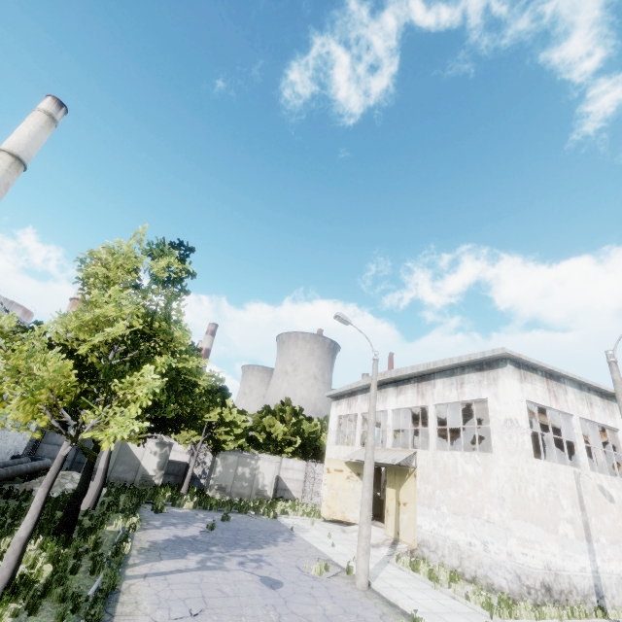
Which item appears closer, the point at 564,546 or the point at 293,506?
the point at 564,546

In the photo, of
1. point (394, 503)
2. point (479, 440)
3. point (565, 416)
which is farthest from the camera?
point (479, 440)

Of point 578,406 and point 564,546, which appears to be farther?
point 578,406

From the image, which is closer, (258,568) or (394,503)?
(258,568)

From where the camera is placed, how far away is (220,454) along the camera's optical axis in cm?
2603

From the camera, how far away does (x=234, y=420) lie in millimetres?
25859

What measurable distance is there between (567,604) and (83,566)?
56.7 feet

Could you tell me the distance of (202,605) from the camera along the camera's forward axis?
318 inches

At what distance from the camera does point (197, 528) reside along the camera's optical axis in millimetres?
15398

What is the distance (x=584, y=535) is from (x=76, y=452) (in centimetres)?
3307

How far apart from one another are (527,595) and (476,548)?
2.34 meters

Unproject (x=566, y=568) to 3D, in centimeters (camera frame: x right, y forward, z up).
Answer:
(1034, 1260, -1042)

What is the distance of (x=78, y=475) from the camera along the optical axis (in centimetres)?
1894

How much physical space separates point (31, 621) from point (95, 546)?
4.59 m

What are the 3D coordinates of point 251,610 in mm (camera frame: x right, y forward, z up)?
(-1587, 8258, -7961)

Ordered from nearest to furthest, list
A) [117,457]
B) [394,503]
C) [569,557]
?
[569,557] → [394,503] → [117,457]

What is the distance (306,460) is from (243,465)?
38.2ft

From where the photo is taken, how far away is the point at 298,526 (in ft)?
65.1

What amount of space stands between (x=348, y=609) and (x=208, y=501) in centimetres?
1528

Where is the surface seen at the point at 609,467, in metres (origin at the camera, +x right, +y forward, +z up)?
(25.06, 26.08, -13.16)

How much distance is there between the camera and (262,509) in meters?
21.9

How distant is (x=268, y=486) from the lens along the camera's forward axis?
26734mm

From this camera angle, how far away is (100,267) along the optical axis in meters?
8.69
